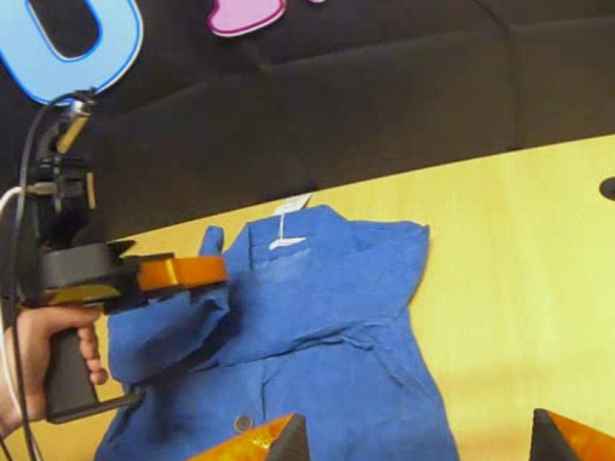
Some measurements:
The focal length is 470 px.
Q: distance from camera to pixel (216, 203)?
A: About 85.8 cm
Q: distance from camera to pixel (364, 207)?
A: About 68.4 cm
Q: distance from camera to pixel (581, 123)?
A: About 56.3 cm
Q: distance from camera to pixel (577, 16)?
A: About 44.5 cm
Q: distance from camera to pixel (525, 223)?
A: About 50.4 cm
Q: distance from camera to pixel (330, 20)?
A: About 54.1 cm
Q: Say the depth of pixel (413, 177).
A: About 69.3 cm
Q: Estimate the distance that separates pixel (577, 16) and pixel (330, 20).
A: About 32.0 cm
